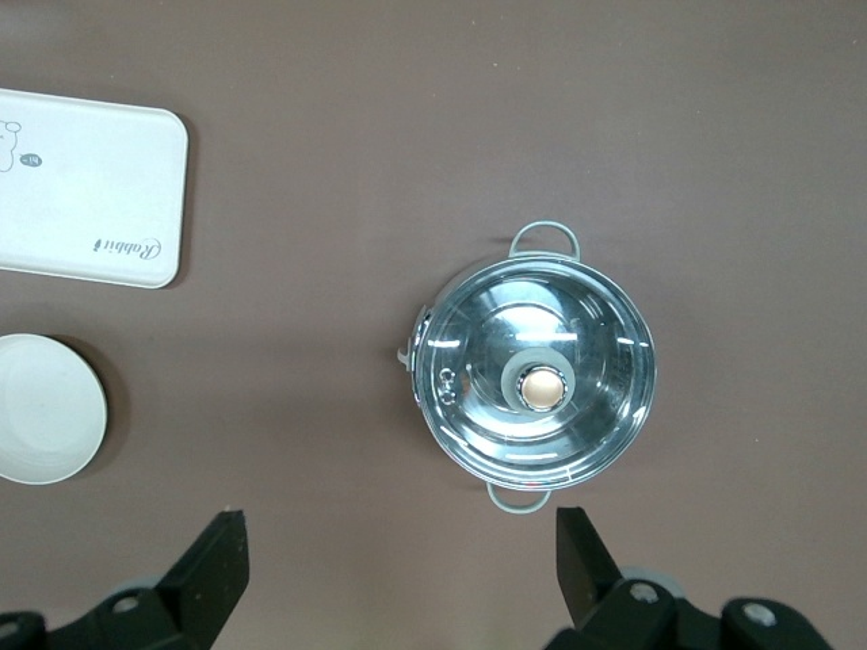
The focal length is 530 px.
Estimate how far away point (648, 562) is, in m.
0.689
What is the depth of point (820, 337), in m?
0.647
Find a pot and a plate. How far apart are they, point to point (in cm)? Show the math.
Pot: pixel (529, 359), depth ≈ 49.7 cm
Plate: pixel (52, 398), depth ≈ 68.6 cm
Gap in the image plane ≈ 59.9 cm
Depth gap = 68.6 − 49.7 = 18.9 cm
Total distance = √(gap in the image plane² + depth gap²) = √(59.9² + 18.9²) = 62.8 cm
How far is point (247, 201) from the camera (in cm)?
65.5
